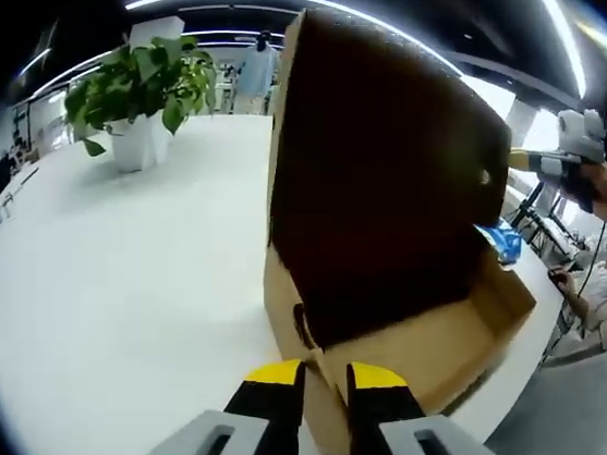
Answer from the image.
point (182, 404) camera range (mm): 124
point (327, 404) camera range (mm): 89
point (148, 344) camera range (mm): 156
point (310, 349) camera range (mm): 102
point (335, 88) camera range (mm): 146
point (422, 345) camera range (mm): 191
